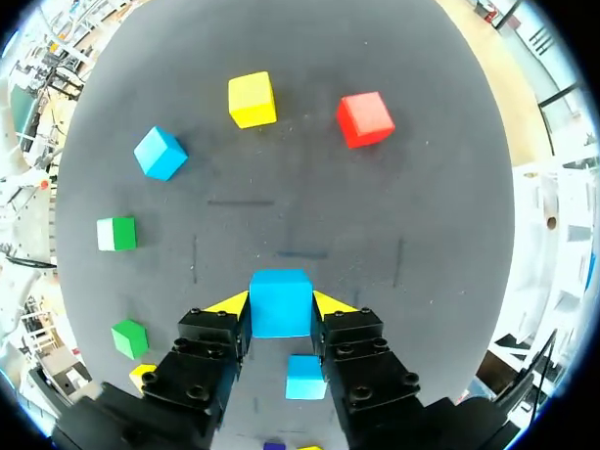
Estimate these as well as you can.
the spot at (x=131, y=173) depth estimate:
0.151 m
distance from the spot at (x=156, y=269) to the spot at (x=302, y=366):
0.152 m
proximity winner the spot at (x=284, y=181) vs the spot at (x=381, y=129):
the spot at (x=381, y=129)
the spot at (x=135, y=349) distance from viewpoint:
0.131 m
the spot at (x=156, y=269) camera depth:
0.153 m
sensor-to-spot at (x=302, y=366) distance:
0.134 m
